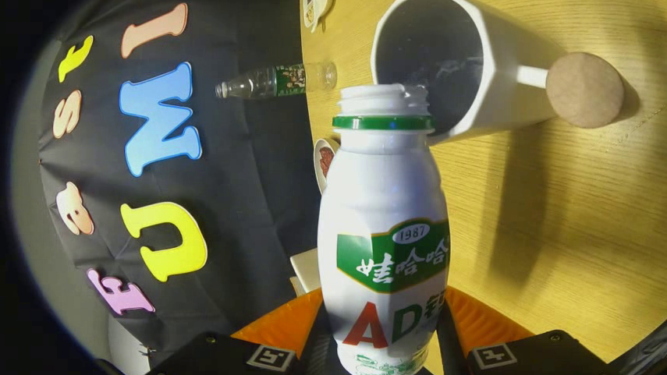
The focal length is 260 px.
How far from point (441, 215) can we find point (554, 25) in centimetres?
18.4

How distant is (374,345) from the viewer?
3.80 inches

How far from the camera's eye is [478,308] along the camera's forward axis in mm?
97

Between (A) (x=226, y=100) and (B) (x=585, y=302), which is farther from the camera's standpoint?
(A) (x=226, y=100)

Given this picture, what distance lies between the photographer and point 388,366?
0.102 m

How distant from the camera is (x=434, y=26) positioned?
10.3 cm

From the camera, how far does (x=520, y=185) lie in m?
0.174

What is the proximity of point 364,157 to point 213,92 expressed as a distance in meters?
0.770

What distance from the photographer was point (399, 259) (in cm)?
8.2

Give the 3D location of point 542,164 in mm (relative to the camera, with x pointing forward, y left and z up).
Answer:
(149, -160, 21)

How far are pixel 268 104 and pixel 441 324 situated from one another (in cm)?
76.4

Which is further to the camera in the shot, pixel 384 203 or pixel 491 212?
pixel 491 212

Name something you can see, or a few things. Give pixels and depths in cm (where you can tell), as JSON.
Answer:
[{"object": "round coaster", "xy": [585, 90], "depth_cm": 3.7}, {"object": "small clear bottle", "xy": [274, 82]}, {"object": "cup", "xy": [457, 72]}, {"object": "desk", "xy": [583, 224], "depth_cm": 12.2}]

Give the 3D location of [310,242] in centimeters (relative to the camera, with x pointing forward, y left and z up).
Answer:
(85.2, 8.2, -21.4)

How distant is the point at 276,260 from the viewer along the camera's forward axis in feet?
2.722

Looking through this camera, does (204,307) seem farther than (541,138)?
Yes

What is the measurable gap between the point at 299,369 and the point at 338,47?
0.485 meters

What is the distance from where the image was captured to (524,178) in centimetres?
16.9
